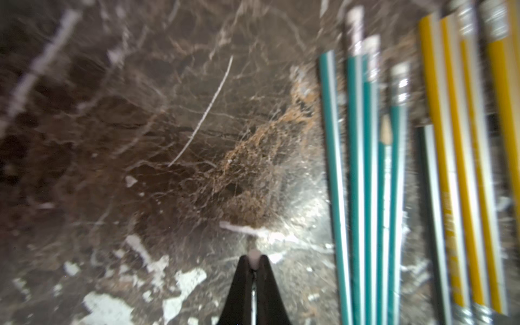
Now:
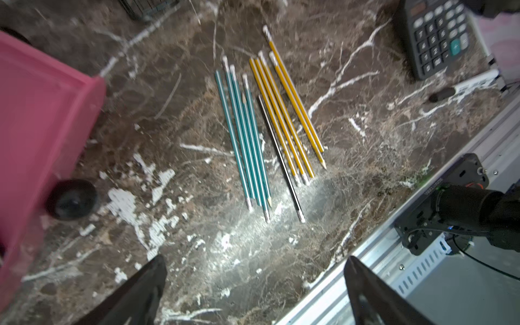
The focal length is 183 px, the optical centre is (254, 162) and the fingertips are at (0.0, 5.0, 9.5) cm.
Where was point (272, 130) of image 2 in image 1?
[440, 206]
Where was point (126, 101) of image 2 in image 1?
[106, 124]
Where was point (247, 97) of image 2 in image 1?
[396, 128]
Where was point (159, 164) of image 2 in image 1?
[177, 258]
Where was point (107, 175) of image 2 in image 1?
[79, 270]
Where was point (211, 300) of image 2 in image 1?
out of view
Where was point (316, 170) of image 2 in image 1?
out of view
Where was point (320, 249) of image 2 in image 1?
out of view
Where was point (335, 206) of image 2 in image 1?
out of view
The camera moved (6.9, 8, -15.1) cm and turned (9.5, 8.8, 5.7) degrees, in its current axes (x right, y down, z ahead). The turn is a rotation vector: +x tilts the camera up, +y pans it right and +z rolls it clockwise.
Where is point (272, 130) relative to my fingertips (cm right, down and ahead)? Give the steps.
Same point in image 1: (440, 206)
Lens distortion: small
With the camera's turn undone = (440, 206) rotated by (-9.5, -8.8, -5.7) degrees = (401, 215)
Disparity in x = 401 - 272 = 129 px
Pixels from centre = 401 - 254 = 147 px
Depth = (focal length · move right - pixels from centre · move ahead) / disparity = (183 · 6.9 - 147 · (-15.1)) / 129 = (1262.7 - (-2219.7)) / 129 = 3482.4 / 129 = 27.0 cm
Right of the camera ≈ 2.7 cm
Down from the camera ≈ -4.5 cm
From the fingertips = (right, down, depth) - fingertips = (2.7, -4.5, 27.0) - (0.0, 5.0, 9.5) = (2.7, -9.5, 17.5) cm
Between the fingers? no
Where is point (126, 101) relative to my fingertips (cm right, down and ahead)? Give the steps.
Same point in image 1: (106, 124)
Lens distortion: small
With the camera's turn undone = (106, 124) rotated by (-9.5, -8.8, -5.7) degrees = (53, 170)
Disparity in x = 53 - 126 = -73 px
Pixels from centre = 53 - 254 = -201 px
Depth = (focal length · move right - pixels from centre · move ahead) / disparity = (183 · 6.9 - (-201) · (-15.1)) / (-73) = (1262.7 - 3035.1) / (-73) = -1772.4 / (-73) = 24.3 cm
Right of the camera ≈ -17.0 cm
Down from the camera ≈ -7.6 cm
From the fingertips = (right, down, depth) - fingertips = (-17.0, -7.6, 24.3) - (0.0, 5.0, 9.5) = (-17.0, -12.6, 14.8) cm
Between the fingers? no
